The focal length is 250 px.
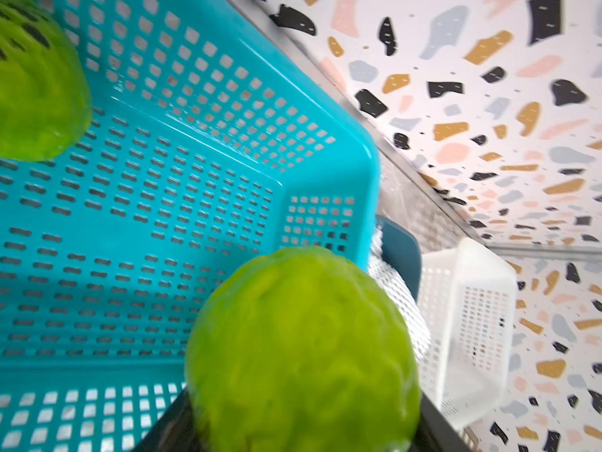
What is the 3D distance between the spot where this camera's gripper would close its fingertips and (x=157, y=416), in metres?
0.15

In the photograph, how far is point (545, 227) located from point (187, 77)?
30.38 inches

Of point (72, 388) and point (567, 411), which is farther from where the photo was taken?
point (567, 411)

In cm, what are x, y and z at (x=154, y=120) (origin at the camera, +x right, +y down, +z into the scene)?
(-11.8, -7.9, 20.8)

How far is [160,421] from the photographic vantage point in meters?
0.07

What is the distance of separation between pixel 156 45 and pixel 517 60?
1.119 ft

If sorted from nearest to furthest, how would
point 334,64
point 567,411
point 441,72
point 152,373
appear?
point 152,373 → point 441,72 → point 334,64 → point 567,411

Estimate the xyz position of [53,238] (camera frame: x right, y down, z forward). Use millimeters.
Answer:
(-169, 8, 175)

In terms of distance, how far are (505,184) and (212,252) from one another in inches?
21.10

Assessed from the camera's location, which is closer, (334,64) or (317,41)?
(317,41)

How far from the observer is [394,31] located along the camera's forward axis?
0.28 metres

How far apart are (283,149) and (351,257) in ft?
0.36

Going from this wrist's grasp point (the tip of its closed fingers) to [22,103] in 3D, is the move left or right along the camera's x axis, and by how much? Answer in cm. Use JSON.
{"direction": "left", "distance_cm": 12.9}

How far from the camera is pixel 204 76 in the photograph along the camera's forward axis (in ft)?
0.57

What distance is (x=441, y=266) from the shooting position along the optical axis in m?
0.38

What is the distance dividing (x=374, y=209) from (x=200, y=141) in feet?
0.55

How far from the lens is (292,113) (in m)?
0.20

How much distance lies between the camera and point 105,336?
19.2 centimetres

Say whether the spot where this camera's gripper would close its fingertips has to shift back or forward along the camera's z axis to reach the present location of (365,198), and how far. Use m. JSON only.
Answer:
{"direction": "forward", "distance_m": 0.133}

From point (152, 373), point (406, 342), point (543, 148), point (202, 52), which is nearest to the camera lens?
point (406, 342)

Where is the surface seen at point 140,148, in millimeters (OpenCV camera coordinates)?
(-126, -57, 204)

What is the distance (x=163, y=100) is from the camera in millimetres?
196

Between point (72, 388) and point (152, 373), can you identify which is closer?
point (72, 388)

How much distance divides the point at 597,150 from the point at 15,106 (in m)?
0.59

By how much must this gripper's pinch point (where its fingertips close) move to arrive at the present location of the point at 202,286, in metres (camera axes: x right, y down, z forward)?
(-0.093, -0.001, 0.142)

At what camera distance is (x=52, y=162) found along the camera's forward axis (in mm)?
175

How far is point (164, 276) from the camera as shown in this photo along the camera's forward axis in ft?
0.71
